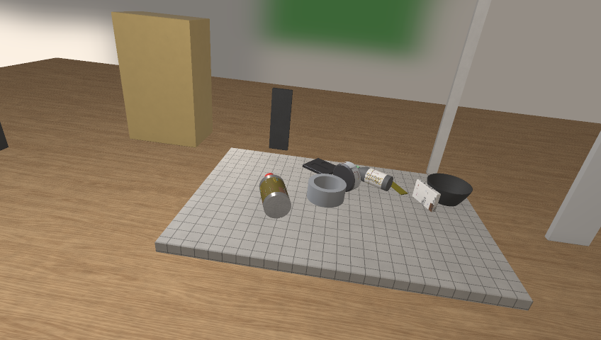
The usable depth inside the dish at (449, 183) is 4.9 centimetres.
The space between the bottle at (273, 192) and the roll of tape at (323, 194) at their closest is 6.5 centimetres.
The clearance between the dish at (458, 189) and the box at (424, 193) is 1.5 centimetres.
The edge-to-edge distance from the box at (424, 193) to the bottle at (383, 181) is 6.7 centimetres.
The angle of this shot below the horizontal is 27°.
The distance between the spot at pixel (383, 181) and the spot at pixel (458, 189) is 23.6 centimetres.
